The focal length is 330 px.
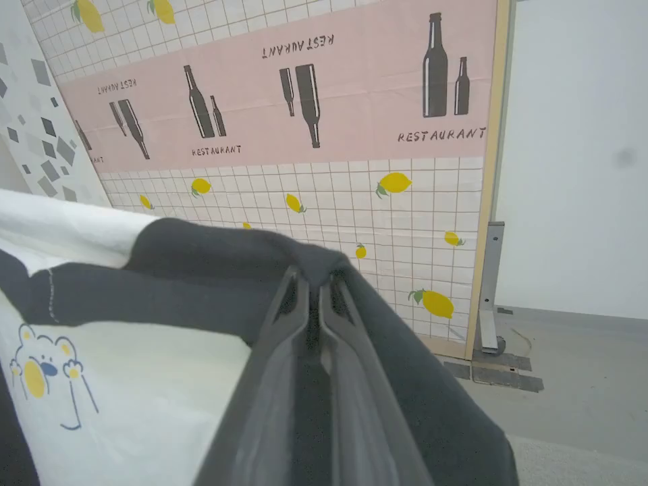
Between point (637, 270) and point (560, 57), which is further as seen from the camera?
point (637, 270)

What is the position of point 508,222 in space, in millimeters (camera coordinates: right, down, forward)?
(506, -56, 941)

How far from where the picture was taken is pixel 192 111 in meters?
0.89

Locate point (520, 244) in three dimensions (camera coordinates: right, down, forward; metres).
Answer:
(0.547, 0.005, 0.959)

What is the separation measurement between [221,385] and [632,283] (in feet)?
3.77

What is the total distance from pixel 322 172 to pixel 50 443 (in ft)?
2.48

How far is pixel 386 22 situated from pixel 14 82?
1.31 meters

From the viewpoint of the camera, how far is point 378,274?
95.1cm

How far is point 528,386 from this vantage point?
2.947 ft

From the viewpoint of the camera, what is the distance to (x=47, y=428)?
0.595 ft

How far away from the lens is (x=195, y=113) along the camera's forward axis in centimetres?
89.3

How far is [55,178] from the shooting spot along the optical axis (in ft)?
4.15

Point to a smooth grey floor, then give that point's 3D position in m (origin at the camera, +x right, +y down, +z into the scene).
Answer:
[612, 364], at (0.774, 0.327, 0.914)

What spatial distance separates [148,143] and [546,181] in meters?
1.13

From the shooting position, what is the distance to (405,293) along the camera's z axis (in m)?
0.95

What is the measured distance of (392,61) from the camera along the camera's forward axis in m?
0.68

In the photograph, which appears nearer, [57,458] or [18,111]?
[57,458]

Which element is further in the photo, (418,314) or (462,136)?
(418,314)
